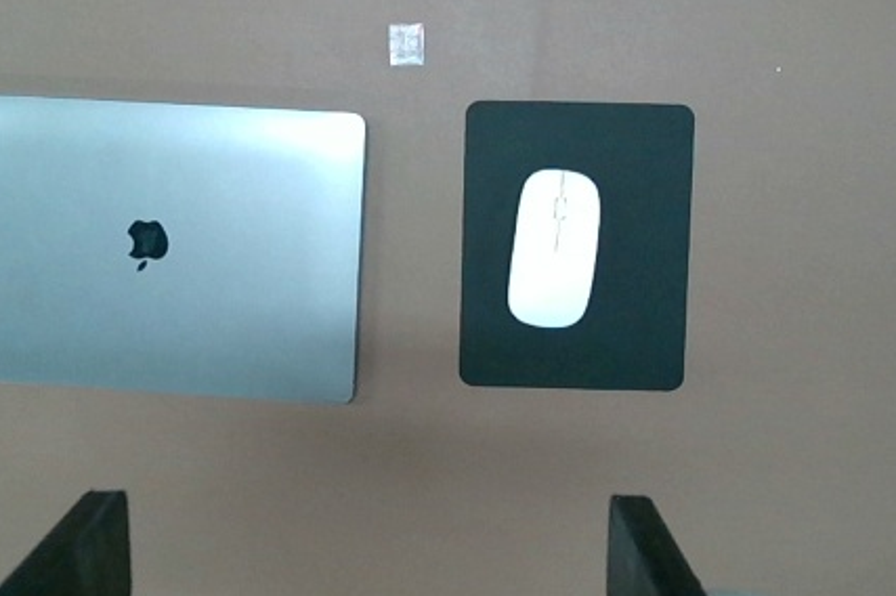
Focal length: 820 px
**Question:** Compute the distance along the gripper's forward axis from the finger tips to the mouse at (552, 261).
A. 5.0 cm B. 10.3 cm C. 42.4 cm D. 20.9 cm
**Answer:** C.

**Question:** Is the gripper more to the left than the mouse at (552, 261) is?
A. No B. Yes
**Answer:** B.

